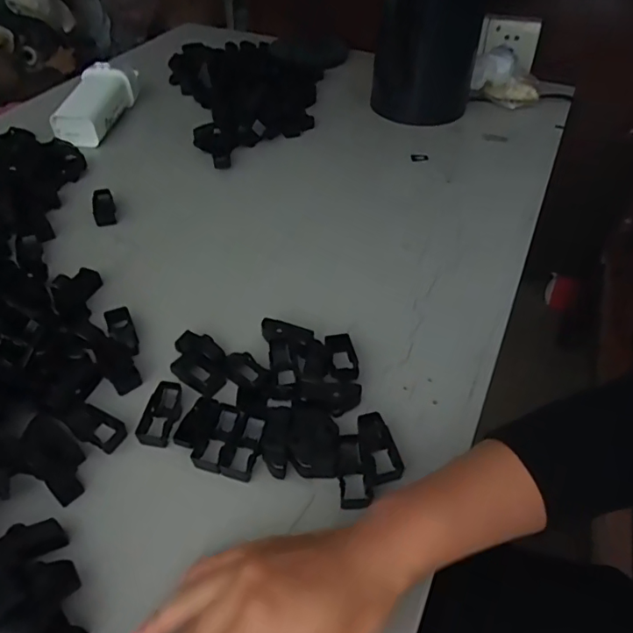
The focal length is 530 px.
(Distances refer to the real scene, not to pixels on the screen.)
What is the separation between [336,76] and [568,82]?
39.9 cm

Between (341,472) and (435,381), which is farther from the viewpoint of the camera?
(435,381)

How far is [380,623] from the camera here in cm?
26.9

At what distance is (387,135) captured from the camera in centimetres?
78.4

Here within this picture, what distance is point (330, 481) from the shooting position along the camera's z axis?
38.4cm

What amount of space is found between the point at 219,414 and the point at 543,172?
574 millimetres

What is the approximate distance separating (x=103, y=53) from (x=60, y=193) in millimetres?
2025

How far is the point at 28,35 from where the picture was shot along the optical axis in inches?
77.56

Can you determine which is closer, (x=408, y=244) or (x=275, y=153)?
(x=408, y=244)

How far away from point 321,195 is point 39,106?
48.2 centimetres

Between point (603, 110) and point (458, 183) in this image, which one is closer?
point (458, 183)

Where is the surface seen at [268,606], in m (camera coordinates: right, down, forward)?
(-0.023, 0.142, 0.258)

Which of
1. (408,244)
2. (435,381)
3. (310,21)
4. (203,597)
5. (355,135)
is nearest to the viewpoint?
(203,597)

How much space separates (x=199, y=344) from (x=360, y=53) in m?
0.803

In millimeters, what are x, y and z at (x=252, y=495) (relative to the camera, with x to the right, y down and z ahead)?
(-46, 129, 380)

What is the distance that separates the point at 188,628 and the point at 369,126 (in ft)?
2.325

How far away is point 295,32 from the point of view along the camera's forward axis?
1.129 metres

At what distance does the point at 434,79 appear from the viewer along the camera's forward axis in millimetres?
835

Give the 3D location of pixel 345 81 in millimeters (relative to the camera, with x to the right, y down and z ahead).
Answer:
(51, -408, 916)

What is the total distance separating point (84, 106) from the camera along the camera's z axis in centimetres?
72.3

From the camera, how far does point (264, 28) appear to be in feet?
3.829

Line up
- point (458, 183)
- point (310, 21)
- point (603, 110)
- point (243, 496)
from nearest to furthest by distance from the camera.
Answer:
point (243, 496) < point (458, 183) < point (603, 110) < point (310, 21)

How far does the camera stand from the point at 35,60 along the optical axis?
6.497 ft
